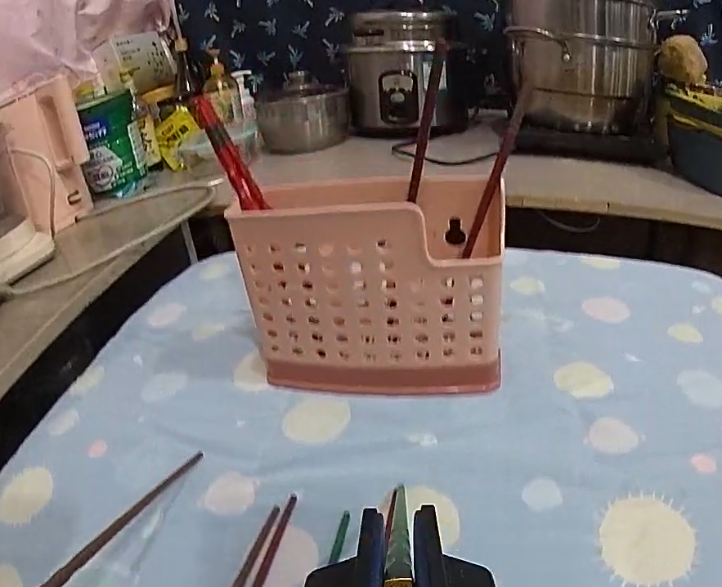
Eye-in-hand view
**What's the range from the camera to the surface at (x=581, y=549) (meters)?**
0.234 m

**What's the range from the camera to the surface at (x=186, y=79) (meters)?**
1.103 m

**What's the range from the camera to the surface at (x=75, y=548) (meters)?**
0.278 m

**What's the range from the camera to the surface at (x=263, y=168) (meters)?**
0.893 m

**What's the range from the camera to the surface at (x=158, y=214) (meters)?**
0.663 m

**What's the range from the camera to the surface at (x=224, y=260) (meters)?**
0.652 m

